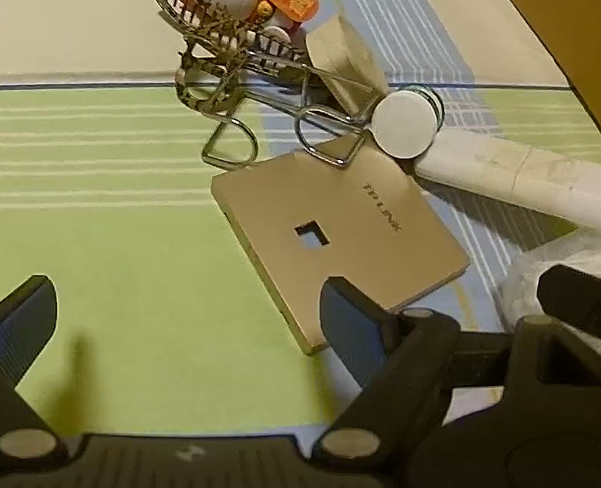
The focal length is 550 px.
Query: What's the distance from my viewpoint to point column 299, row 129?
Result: 0.270 meters
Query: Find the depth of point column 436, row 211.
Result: 0.265 meters
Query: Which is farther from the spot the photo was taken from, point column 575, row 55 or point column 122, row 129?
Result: Point column 575, row 55
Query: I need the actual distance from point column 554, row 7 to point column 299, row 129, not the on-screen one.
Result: 0.239 meters
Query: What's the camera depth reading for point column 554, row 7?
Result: 0.354 meters
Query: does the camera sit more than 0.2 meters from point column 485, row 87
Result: Yes
